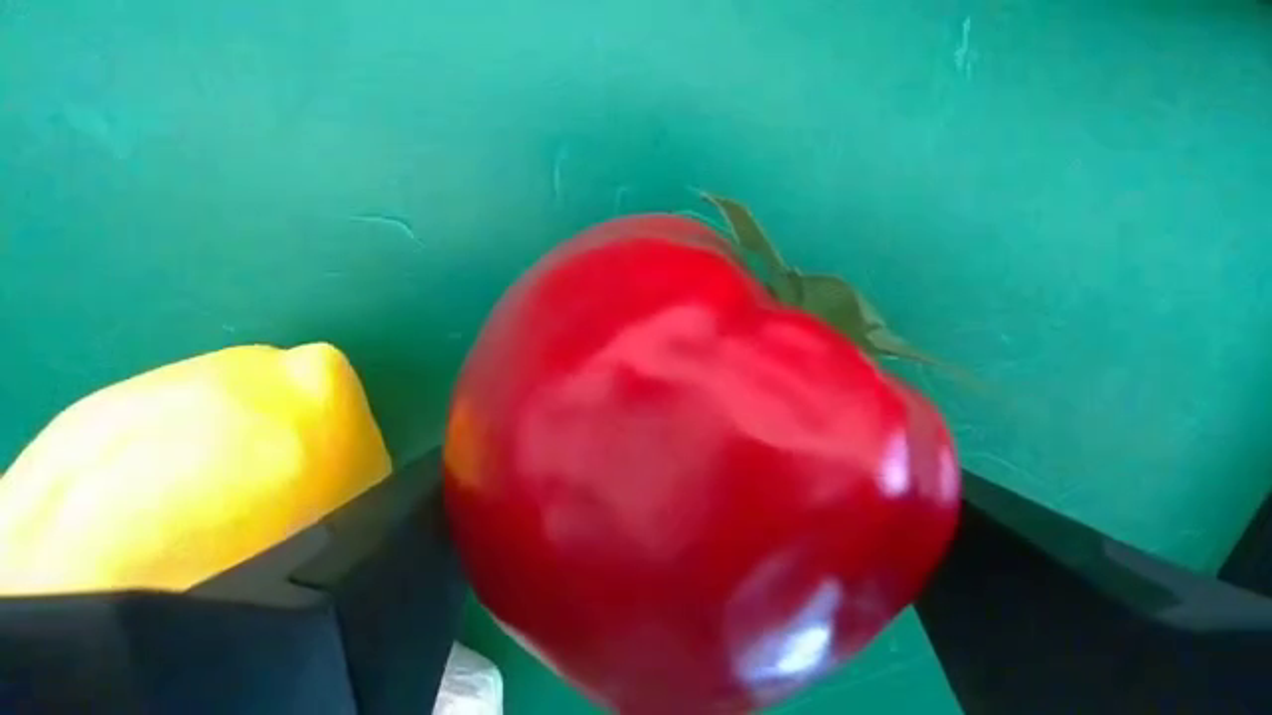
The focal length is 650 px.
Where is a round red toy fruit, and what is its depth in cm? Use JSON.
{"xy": [704, 473], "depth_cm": 7.0}
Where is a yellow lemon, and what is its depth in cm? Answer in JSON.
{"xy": [213, 453], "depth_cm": 9.0}
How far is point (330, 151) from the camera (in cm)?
11.6
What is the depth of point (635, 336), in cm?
7.4
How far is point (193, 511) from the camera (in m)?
0.09
